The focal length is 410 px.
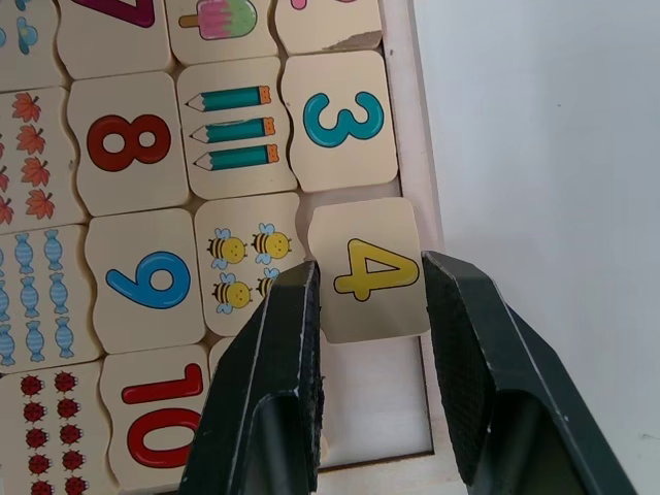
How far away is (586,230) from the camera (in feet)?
0.37

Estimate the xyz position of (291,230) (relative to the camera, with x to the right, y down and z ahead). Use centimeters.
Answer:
(-1.0, -0.4, 10.6)

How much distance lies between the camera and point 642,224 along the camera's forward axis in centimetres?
11.4

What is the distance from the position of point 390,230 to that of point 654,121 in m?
0.09

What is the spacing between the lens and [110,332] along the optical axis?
0.10m

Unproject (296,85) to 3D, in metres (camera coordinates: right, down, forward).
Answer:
(-0.009, -0.042, 0.105)

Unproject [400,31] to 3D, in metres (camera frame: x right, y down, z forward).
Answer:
(0.019, -0.058, 0.108)

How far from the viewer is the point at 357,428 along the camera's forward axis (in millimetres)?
110

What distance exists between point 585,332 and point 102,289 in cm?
13.3

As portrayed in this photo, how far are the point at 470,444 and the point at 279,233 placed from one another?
0.07m

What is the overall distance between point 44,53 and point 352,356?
0.370 ft

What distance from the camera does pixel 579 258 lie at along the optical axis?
0.371ft

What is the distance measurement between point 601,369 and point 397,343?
0.198 ft

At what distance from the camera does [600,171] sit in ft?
0.37

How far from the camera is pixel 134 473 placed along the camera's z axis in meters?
0.11

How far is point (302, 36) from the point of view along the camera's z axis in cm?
10.5

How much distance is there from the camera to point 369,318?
0.10 metres

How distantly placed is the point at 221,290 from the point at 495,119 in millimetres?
88
